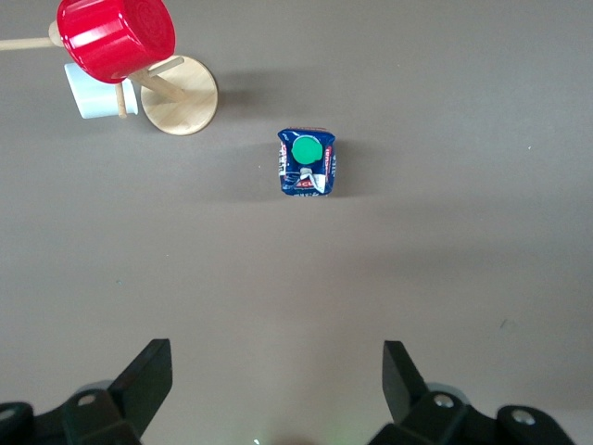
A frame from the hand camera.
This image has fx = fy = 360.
The camera depth at pixel x=207, y=255 is 63.9 centimeters.
Seen from the camera, pixel x=526, y=55 lies at a depth of 56.5 centimeters.
Ranking pixel x=444, y=247 and pixel x=157, y=56 by depth, the farther comes out as pixel x=444, y=247.
The depth of pixel x=238, y=287 is 64.7 centimeters.
The straight-line distance between pixel x=437, y=58 and pixel x=207, y=255 is 50.5 centimeters.
The estimated depth of pixel x=437, y=58 from the camera is 57.0 centimeters.
